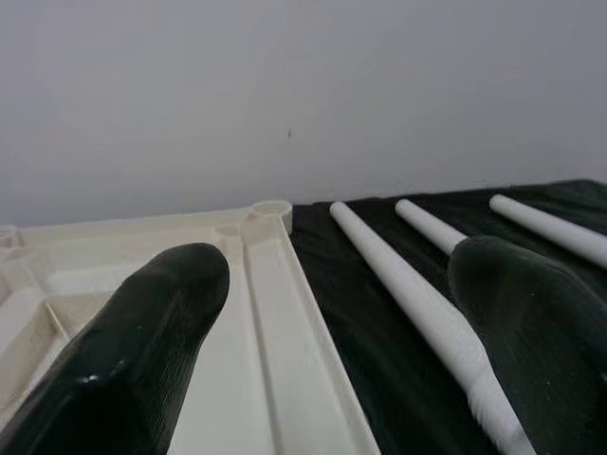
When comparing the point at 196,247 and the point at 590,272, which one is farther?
the point at 590,272

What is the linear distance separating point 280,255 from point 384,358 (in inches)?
8.06

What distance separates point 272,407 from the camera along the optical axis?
0.265 metres

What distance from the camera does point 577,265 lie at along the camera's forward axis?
0.415 m

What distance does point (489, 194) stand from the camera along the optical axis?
24.87 inches

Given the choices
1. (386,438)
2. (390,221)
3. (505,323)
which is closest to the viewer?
(505,323)

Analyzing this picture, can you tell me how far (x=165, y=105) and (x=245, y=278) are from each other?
25.7 centimetres

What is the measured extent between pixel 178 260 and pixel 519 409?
0.076 m

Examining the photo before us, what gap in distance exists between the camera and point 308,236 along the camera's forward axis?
20.64 inches

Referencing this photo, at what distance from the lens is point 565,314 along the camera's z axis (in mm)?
64

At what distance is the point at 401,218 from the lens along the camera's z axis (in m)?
0.552

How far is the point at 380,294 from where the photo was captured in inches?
15.12

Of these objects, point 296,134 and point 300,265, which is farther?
point 296,134

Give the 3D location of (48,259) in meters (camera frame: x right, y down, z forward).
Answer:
(-0.311, 0.039, 0.457)

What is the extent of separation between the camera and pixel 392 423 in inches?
9.75

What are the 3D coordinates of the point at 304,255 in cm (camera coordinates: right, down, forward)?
(-0.4, 3.5, 46.8)

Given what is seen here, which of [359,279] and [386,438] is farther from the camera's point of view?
[359,279]

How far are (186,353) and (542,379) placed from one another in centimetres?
6.6

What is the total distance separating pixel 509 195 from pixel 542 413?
632 mm

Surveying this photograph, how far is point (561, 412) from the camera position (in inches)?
2.50

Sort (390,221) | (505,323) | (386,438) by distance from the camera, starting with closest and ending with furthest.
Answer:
(505,323) → (386,438) → (390,221)

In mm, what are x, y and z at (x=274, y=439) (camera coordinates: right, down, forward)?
(-22, 135, 244)

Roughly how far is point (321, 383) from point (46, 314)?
0.917 feet
